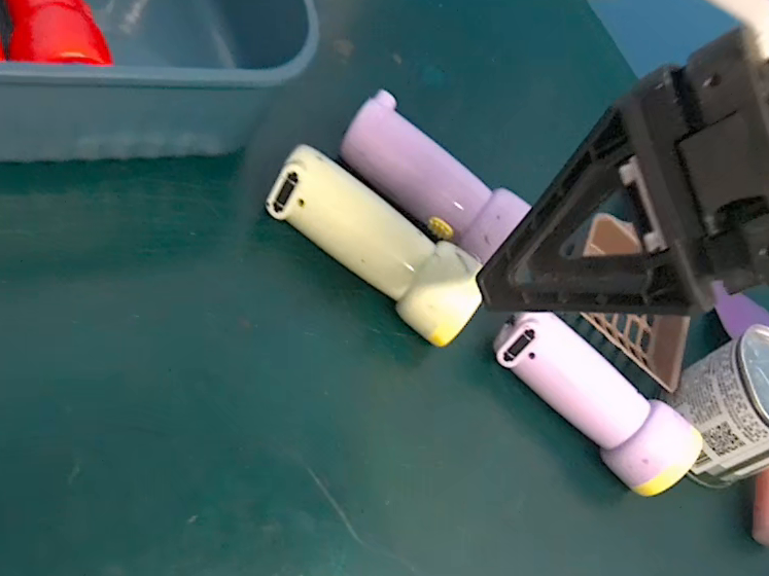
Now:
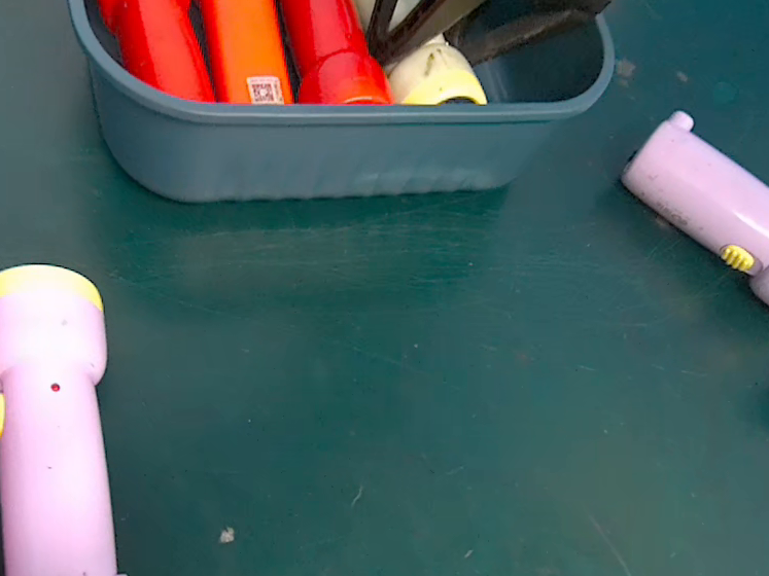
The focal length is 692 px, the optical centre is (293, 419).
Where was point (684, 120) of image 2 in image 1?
[386, 99]
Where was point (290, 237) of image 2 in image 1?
[2, 206]
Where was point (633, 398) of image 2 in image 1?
[355, 361]
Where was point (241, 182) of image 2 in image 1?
out of view
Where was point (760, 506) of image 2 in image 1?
[465, 452]
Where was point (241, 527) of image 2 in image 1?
out of view
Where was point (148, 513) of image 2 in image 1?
out of view
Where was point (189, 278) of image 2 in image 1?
out of view
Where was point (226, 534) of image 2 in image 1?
out of view
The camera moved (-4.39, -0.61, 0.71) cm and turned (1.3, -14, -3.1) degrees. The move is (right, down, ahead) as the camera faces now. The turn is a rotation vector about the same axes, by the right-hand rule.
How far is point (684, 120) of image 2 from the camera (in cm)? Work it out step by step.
Match in image 1: (386, 99)
Lens distortion: small, but non-square pixels can throw off triangulation
Depth ≈ 35.2 cm
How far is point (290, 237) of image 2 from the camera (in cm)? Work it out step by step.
Match in image 1: (2, 206)
Lens distortion: small, but non-square pixels can throw off triangulation
Depth ≈ 31.8 cm
